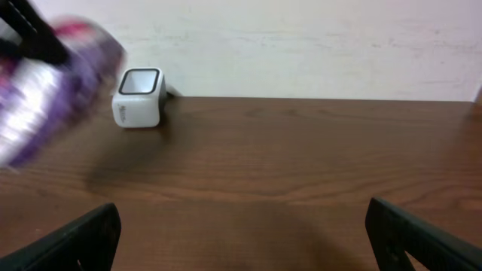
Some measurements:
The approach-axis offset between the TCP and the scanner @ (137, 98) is 36.7 centimetres.
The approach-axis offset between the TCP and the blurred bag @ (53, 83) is 15.5 centimetres.
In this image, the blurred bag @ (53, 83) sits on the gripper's left.
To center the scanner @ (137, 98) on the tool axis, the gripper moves 19.1 centimetres left and 5.7 centimetres down.
